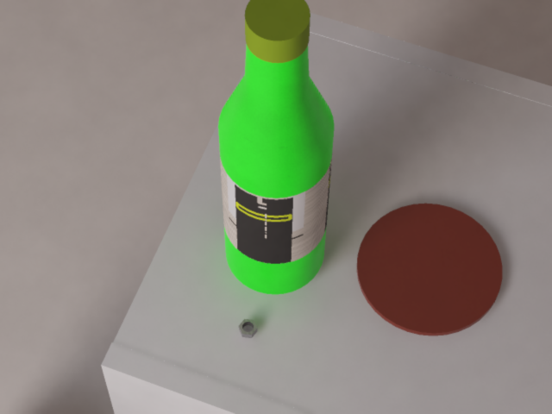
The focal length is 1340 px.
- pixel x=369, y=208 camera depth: 82.6cm
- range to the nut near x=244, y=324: 78.4cm
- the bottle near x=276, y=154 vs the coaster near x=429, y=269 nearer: The bottle
